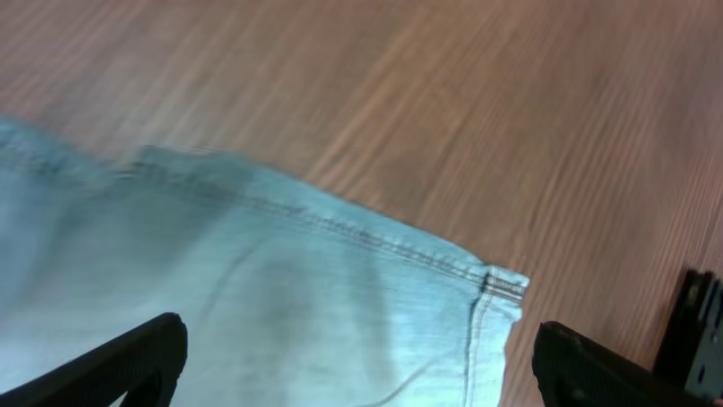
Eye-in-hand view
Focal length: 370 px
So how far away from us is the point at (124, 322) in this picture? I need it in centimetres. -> roughly 18.6 cm
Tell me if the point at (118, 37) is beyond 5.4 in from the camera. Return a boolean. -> true
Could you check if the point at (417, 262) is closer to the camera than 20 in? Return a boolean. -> true
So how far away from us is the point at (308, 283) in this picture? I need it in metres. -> roughly 0.221 m
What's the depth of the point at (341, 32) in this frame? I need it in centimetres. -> roughly 23.4 cm
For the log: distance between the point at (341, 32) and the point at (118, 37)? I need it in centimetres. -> roughly 12.4 cm
